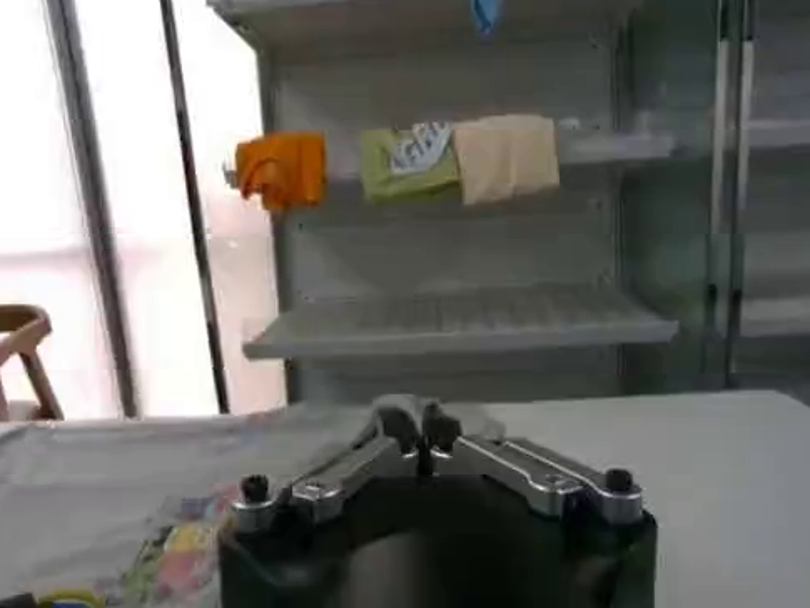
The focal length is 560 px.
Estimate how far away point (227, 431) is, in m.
0.60
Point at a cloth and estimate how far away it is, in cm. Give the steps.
Pixel: (505, 146)
Opposite edges: (459, 164), (555, 150)
Apparent size = √((555 - 459)² + (164 - 150)²) = 97 px
Physical size ≈ 18.5 cm
Depth = focal length × physical size / apparent size = 560 × 18.5 / 97 = 106.8 cm
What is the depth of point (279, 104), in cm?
148.2
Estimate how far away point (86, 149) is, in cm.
177.9
